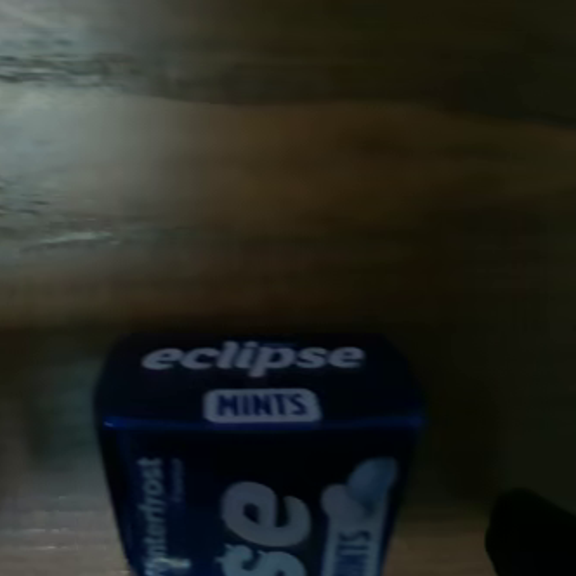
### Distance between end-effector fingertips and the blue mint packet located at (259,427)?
3.9cm

